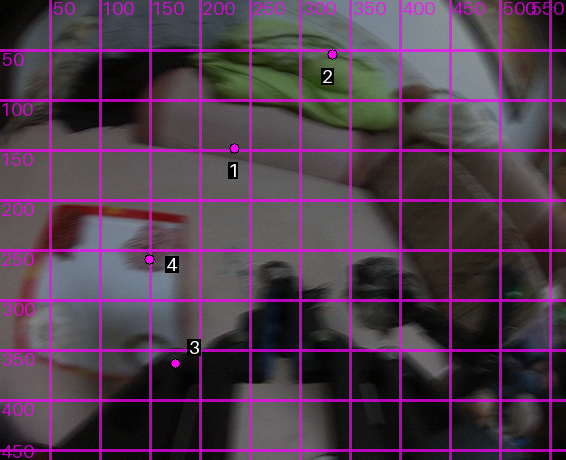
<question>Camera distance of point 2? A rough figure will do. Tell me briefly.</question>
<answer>Point 2 sits about 47 centimetres away.</answer>
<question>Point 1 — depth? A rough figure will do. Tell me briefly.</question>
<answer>Around 58 centimetres.</answer>
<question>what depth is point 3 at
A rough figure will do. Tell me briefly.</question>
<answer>The camera is 6 centimetres from point 3.</answer>
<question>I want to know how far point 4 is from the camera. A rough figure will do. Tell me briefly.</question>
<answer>Close to 27 centimetres.</answer>
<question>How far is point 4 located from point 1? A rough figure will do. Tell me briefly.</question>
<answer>That's roughly 43 centimetres.</answer>
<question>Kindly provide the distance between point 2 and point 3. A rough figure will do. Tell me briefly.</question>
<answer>Best guess: 74 centimetres.</answer>
